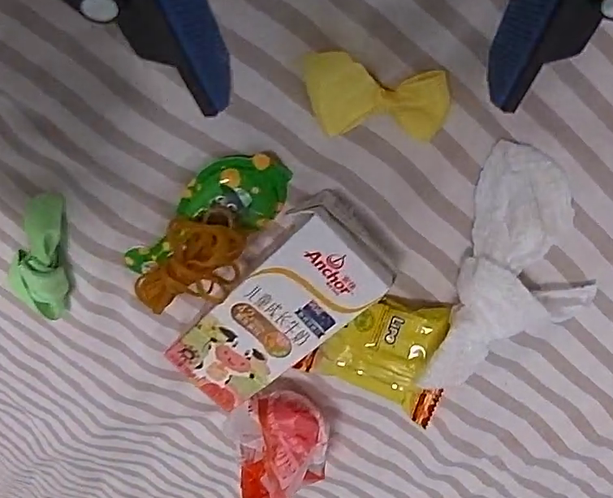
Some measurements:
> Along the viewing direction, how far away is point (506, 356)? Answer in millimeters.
268
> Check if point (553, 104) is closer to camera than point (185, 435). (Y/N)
Y.
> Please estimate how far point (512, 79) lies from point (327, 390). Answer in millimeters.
245
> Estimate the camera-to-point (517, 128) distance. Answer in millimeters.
202
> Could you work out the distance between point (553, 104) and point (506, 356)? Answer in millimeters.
148
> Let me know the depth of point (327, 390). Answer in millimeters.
305
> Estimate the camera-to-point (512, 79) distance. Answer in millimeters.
97
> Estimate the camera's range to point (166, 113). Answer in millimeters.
210
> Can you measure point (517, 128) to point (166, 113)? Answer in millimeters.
156
